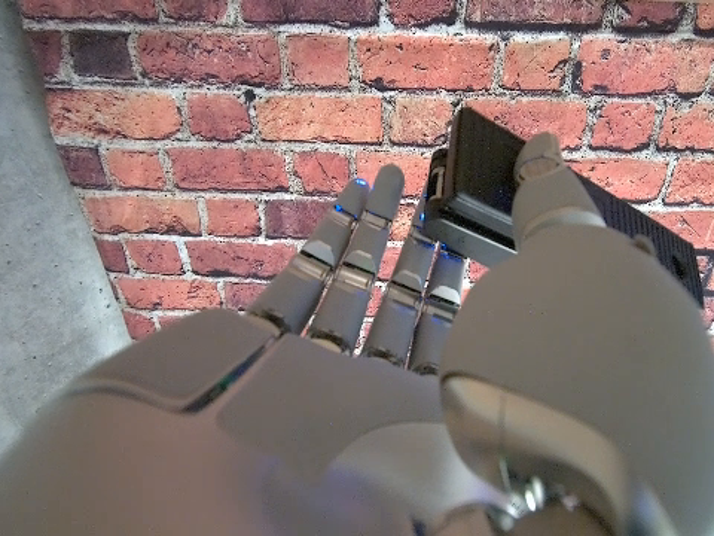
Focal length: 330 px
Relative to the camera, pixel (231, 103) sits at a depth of 20.8 inches.
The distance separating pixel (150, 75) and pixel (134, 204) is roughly 7.6 inches.
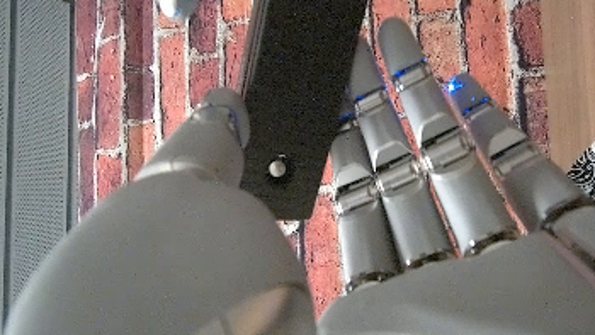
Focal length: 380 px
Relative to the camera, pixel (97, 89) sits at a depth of 31.5 inches.
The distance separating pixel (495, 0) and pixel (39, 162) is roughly 59.3 inches.
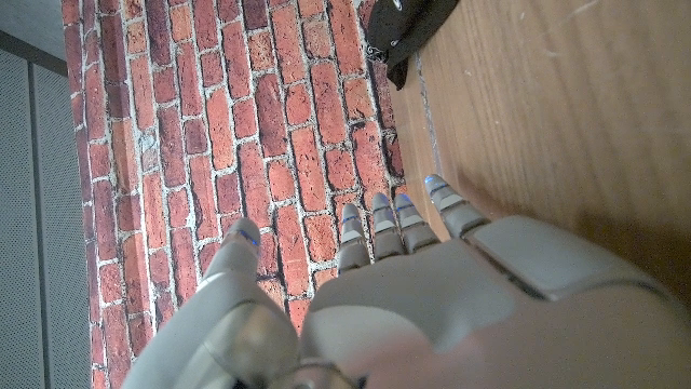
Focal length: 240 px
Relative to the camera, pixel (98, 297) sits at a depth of 23.6 inches.
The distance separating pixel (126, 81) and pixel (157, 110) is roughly 5.1 inches.
